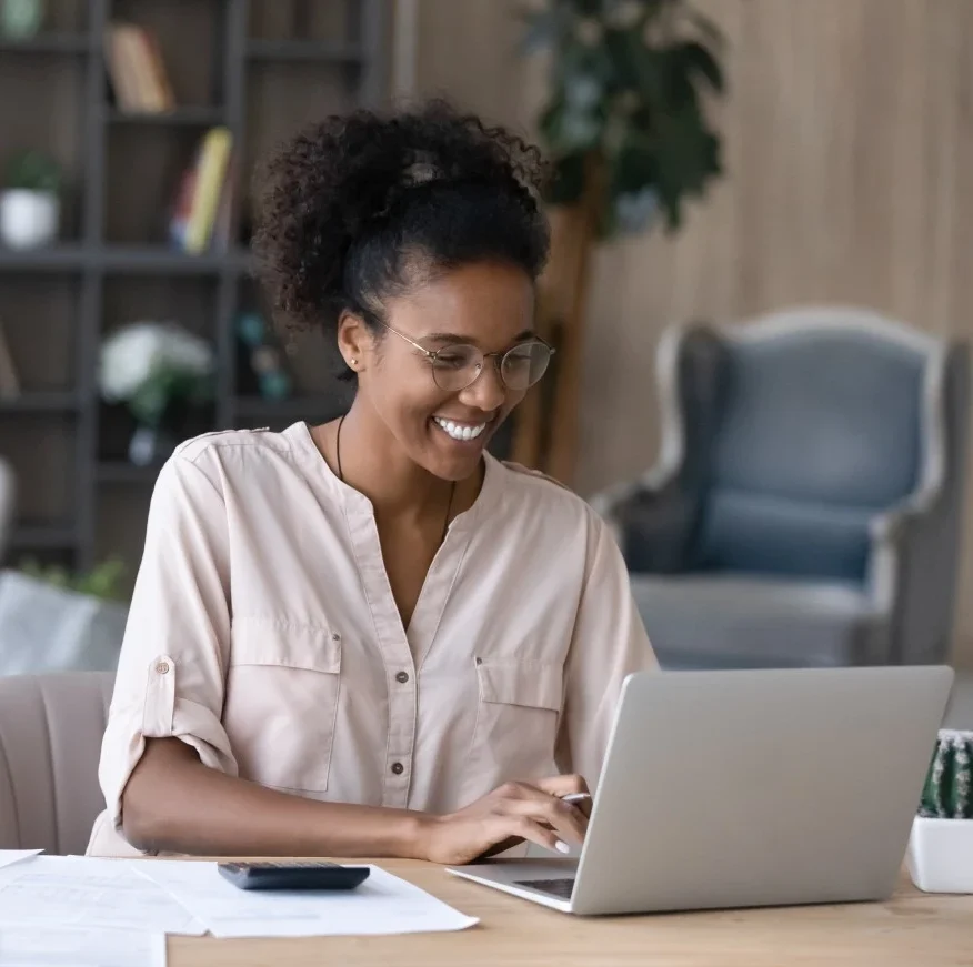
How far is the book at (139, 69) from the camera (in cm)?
1002.7
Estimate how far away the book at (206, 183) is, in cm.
1010.1
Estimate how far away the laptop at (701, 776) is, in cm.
242.5
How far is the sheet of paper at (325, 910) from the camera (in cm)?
233.7
